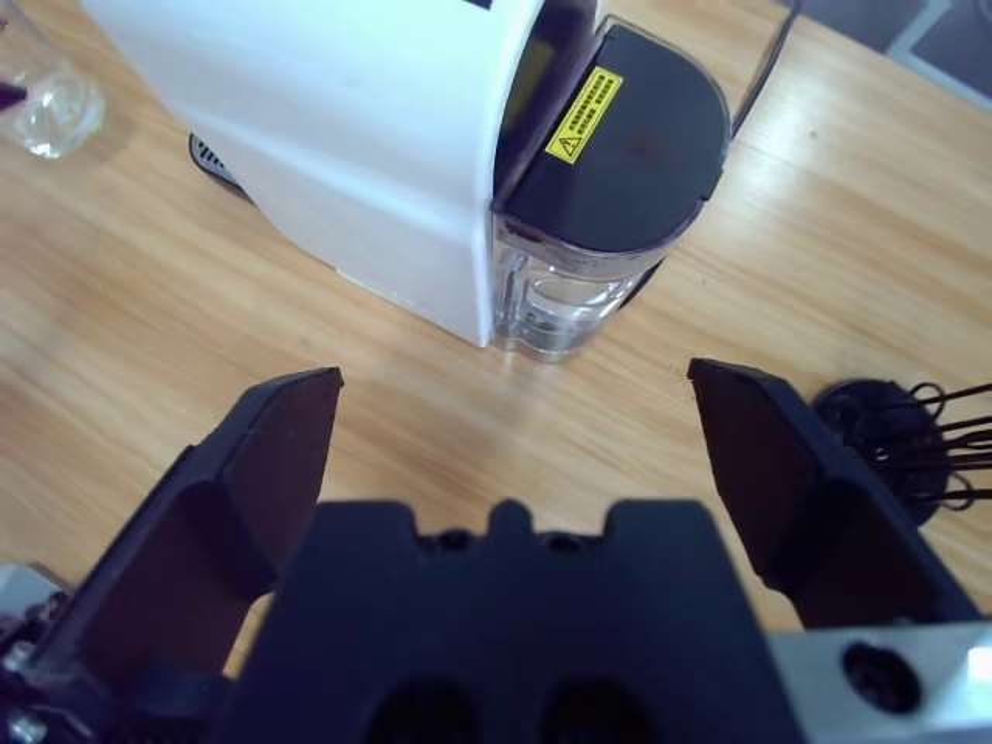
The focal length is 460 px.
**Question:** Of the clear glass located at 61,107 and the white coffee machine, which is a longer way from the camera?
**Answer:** The clear glass, by depth.

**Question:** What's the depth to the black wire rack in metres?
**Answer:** The black wire rack sits about 0.320 meters away.

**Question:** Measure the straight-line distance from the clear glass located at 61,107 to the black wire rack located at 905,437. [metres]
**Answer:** Approximately 0.705 meters.

